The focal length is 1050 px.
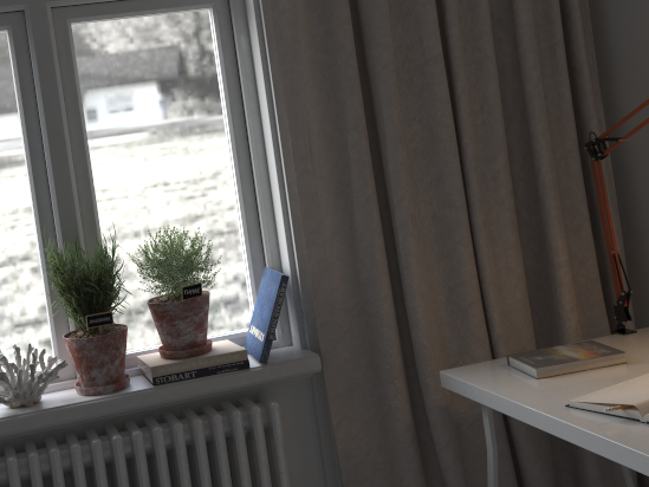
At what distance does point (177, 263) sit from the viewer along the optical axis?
2.52 metres

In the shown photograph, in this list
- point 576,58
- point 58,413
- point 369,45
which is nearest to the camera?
point 58,413

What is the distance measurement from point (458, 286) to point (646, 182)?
56 cm

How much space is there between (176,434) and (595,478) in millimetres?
1043

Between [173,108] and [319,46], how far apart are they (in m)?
0.41

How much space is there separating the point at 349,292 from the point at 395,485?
48 cm

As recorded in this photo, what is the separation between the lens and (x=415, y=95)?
2.61 metres

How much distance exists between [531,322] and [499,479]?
15.5 inches

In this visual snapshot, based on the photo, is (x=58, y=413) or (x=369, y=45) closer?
(x=58, y=413)

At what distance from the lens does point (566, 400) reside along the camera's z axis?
2.14m

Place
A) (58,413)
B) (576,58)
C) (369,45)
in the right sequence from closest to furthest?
1. (58,413)
2. (369,45)
3. (576,58)

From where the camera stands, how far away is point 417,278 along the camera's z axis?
2569mm

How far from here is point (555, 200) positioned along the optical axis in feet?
8.76

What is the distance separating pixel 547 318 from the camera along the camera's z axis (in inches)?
109

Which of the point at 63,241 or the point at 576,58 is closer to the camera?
the point at 63,241

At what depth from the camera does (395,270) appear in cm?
266

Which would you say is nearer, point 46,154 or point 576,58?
point 46,154

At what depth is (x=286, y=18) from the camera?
2.49 m

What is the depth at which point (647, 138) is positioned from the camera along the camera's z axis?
2.72 m

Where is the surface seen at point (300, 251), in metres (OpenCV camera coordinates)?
(-0.06, 0.02, 2.63)

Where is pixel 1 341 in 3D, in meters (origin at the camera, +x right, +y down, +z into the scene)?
(-0.79, 0.24, 2.52)

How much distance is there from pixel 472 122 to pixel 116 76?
0.90 metres

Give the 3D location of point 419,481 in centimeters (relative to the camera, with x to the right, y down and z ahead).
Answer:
(22, 57, 263)
